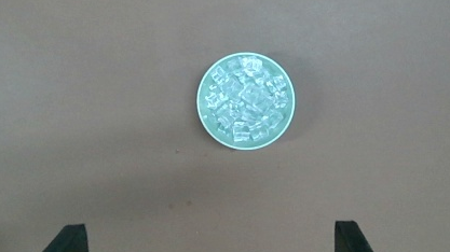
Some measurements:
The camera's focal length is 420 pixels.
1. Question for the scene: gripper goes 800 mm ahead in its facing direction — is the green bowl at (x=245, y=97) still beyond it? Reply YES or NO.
NO
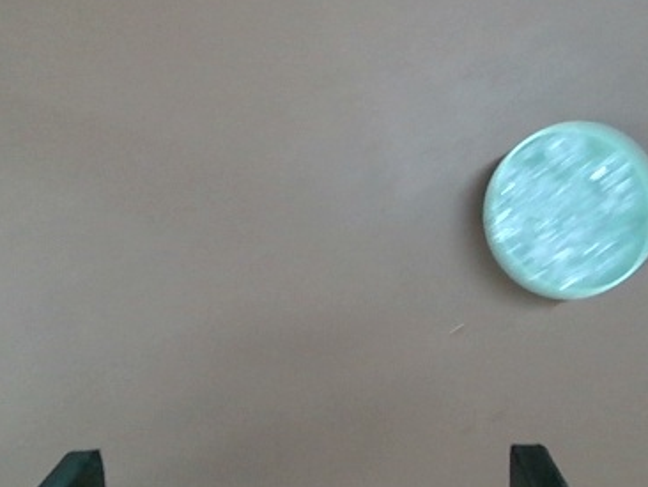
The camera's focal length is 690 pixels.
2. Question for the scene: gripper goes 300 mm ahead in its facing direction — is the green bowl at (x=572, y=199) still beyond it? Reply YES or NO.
YES
